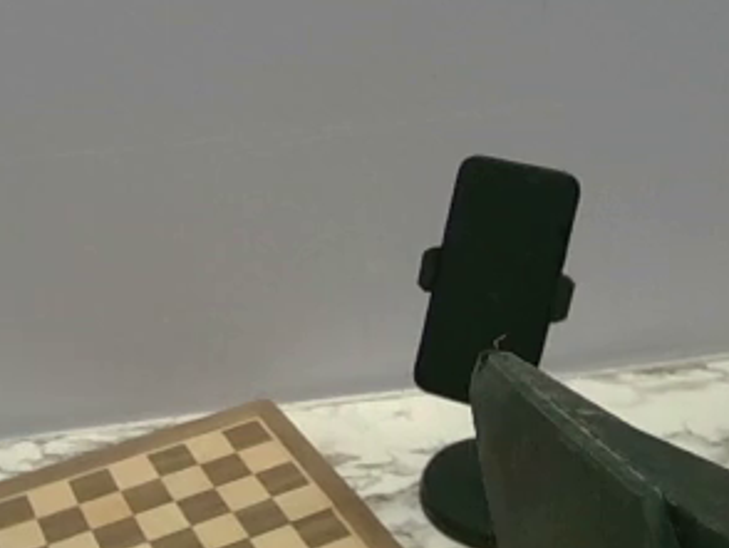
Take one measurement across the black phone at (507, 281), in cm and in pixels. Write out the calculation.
Actual size ≈ 8.6 cm
Edge pixels: (421, 274), (572, 287)
Apparent size = √((572 - 421)² + (287 - 274)²) = 152 px
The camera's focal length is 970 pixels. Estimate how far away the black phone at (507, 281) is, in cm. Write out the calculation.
Distance = focal length · actual size / apparent size = 970 · 8.6 / 152 = 54.9 cm
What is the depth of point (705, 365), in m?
0.83
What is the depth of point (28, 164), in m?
0.71
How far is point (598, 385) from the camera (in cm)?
82.1
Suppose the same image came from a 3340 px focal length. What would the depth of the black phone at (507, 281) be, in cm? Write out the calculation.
Distance = focal length · actual size / apparent size = 3340 · 8.6 / 152 = 189.0 cm
